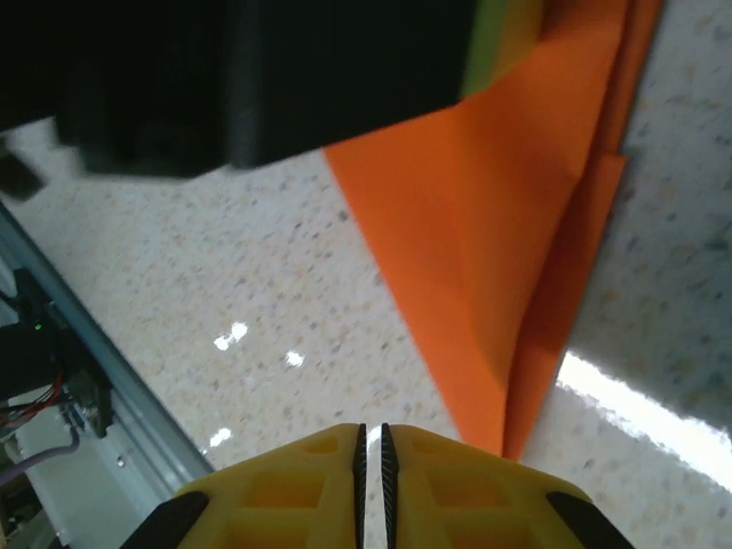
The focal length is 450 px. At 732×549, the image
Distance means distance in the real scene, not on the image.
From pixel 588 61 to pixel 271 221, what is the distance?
118 mm

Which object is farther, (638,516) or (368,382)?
(368,382)

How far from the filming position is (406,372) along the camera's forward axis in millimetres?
145

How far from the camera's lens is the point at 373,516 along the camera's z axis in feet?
0.57

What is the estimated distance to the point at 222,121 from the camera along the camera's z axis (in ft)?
0.20

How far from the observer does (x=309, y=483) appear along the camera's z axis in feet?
0.22

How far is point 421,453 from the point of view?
2.93 inches

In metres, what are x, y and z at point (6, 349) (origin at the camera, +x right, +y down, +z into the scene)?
(-0.297, 0.058, 0.364)

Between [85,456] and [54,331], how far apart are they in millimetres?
159

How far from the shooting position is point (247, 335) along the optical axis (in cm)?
20.3

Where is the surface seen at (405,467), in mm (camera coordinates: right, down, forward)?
(6, 29, 69)

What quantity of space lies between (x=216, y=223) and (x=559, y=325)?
0.15 metres

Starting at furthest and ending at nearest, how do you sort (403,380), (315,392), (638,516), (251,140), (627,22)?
1. (315,392)
2. (403,380)
3. (638,516)
4. (627,22)
5. (251,140)

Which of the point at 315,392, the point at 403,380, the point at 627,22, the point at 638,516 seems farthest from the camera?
the point at 315,392

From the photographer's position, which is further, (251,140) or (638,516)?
(638,516)

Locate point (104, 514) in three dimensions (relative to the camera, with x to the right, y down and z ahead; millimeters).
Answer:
(-283, 253, 476)

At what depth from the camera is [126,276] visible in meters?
0.28

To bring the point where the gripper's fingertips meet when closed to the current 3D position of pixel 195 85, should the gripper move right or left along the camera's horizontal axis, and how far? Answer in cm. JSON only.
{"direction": "left", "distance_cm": 2.4}

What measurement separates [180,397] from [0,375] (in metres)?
0.20

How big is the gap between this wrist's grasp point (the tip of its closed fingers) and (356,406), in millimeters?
74

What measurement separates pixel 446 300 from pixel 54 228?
362mm

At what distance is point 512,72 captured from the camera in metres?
0.10

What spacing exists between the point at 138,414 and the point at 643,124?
35.5 centimetres

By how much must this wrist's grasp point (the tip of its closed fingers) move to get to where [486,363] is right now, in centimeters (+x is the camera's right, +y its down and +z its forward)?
(3.1, -1.1, 3.0)

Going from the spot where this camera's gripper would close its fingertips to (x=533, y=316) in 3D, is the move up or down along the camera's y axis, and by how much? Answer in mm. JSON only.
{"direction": "up", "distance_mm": 25}

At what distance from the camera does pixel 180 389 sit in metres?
0.27

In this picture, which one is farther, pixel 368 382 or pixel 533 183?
pixel 368 382
